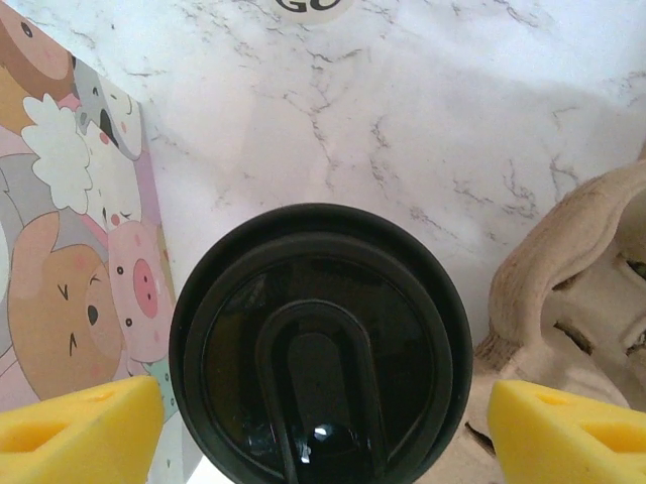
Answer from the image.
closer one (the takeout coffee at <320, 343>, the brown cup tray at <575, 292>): takeout coffee
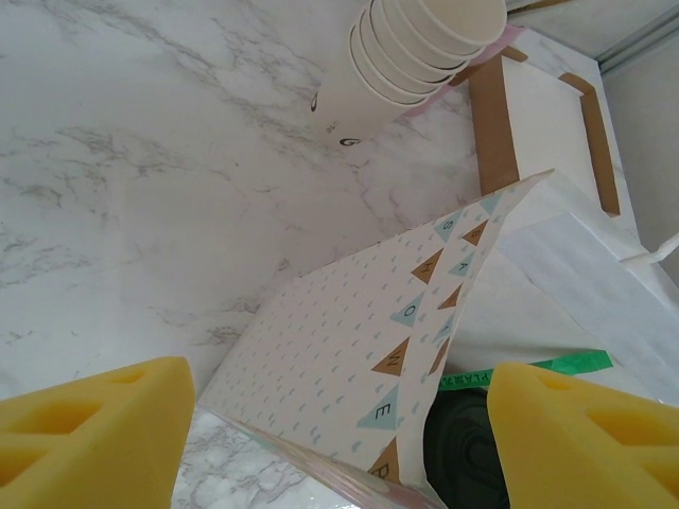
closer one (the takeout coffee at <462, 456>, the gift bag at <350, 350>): gift bag
